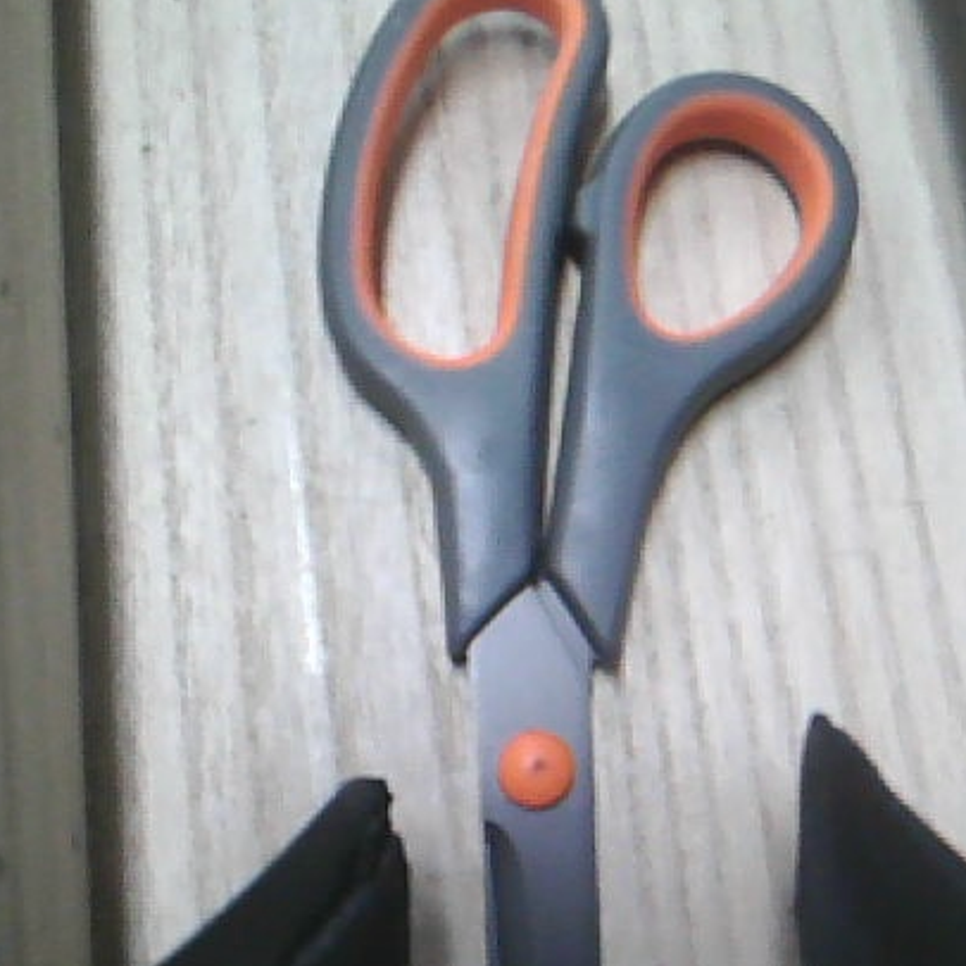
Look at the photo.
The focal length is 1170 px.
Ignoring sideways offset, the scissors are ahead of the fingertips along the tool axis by 5.0 cm.
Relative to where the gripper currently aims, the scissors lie 1.0 cm left and 0.8 cm up.
